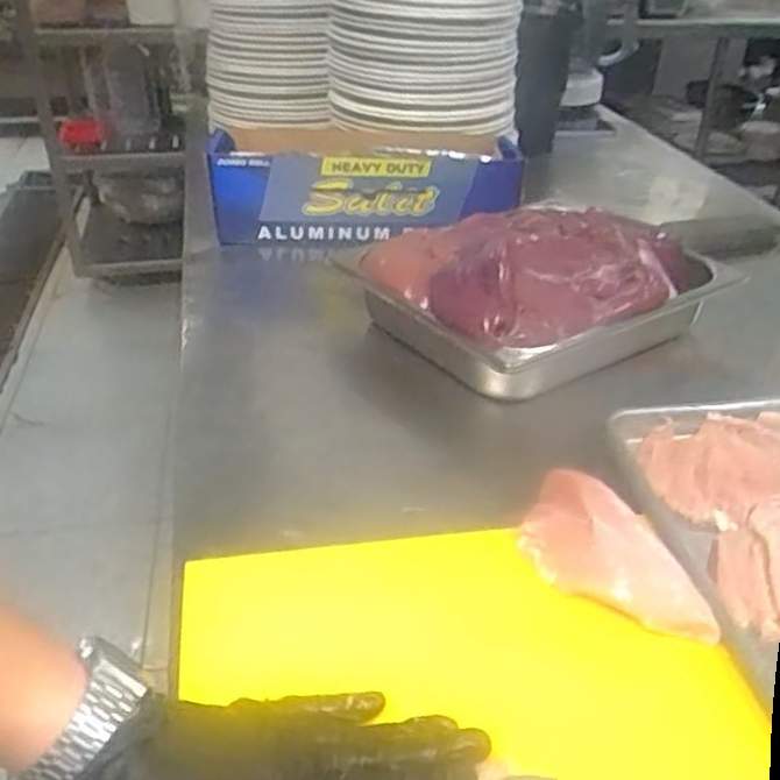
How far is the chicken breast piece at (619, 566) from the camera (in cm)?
49.1
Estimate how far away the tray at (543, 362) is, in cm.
77.7
